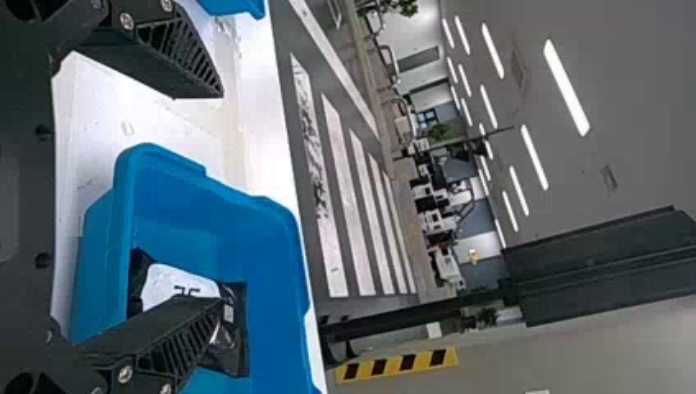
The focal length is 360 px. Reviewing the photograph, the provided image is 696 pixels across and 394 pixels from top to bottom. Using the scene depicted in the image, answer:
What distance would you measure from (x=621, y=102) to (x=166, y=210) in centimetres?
401.4

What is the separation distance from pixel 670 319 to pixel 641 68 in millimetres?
2053

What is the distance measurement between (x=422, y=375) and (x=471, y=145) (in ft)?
19.383

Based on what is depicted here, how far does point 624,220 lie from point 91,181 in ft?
5.974

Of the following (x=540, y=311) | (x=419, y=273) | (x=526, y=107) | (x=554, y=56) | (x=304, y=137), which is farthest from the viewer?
(x=419, y=273)

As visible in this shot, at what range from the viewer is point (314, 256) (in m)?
2.577

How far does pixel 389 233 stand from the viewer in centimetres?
538.8

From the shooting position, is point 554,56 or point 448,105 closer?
point 554,56

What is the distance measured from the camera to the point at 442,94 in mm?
8515

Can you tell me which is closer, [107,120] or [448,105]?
[107,120]

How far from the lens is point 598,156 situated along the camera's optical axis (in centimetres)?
400.5

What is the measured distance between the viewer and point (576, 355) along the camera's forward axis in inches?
76.25

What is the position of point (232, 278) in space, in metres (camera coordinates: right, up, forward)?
(-0.139, -0.095, 0.406)

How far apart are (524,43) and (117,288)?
605.0 centimetres

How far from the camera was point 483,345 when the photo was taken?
2.097 metres

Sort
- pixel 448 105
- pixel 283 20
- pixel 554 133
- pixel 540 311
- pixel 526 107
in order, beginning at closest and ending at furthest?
pixel 540 311 → pixel 283 20 → pixel 554 133 → pixel 526 107 → pixel 448 105

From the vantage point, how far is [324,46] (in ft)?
15.438

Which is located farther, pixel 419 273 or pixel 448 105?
pixel 448 105

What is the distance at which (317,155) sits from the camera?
3203mm

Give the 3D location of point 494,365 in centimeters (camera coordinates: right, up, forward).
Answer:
(81.7, -98.4, 205.0)

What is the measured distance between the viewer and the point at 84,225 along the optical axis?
25.8cm

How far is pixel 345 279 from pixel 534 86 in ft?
14.104

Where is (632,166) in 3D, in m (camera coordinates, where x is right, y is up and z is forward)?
(2.653, 0.274, 3.357)
